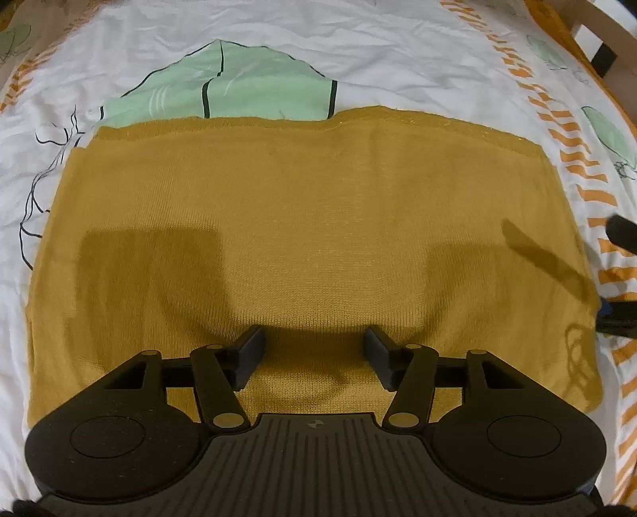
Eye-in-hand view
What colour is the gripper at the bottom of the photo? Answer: The gripper is black.
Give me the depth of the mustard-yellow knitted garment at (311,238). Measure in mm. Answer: 156 mm
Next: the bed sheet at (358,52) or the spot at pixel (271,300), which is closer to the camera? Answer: the spot at pixel (271,300)
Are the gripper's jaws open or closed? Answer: Open, with a gap between them
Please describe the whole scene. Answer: A piece of mustard-yellow knitted fabric lies spread out on white bedding printed with green shapes, orange stripes and thin black lines. A black two-jawed gripper reaches in from the bottom, and shadows fall across the yellow fabric. Parts of other dark objects show at the right edge.
